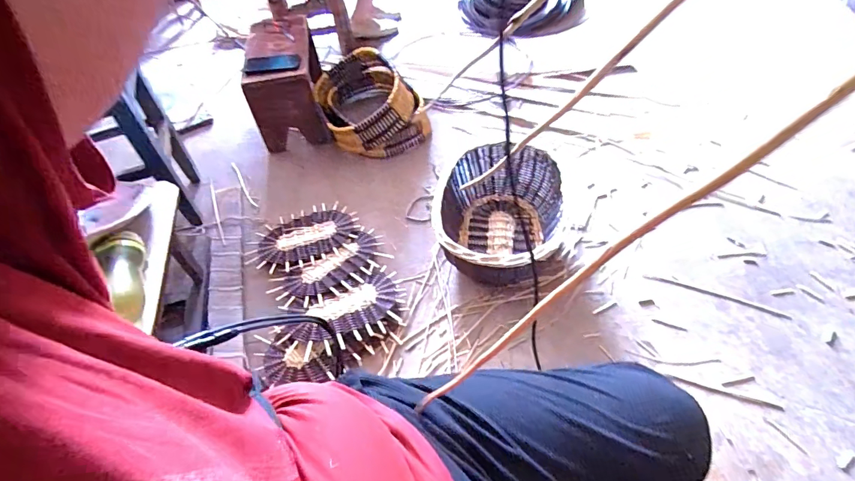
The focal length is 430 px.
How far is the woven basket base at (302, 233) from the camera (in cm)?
115.9
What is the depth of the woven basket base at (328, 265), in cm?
107.3
